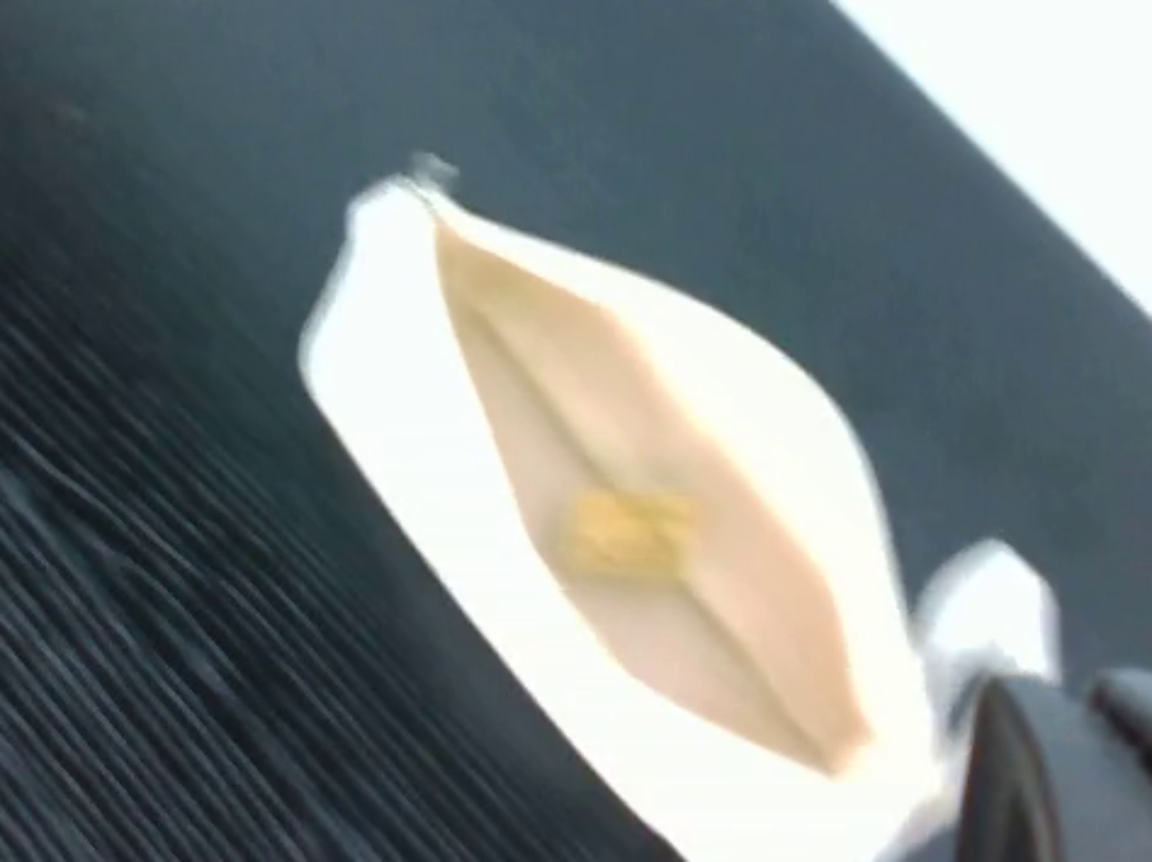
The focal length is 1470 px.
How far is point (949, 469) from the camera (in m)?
0.452
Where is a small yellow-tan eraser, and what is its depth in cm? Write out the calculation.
Pixel: (625, 532)
Edge pixels: (569, 526), (687, 539)
Size in the image = √((687 − 569)² + (539 − 526)²) = 119 px
Actual size ≈ 3.5 cm
Depth = focal length × actual size ÷ size in the image = 1470 × 3.5 ÷ 119 = 43.2 cm
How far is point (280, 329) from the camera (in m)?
0.442
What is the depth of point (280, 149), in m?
0.458
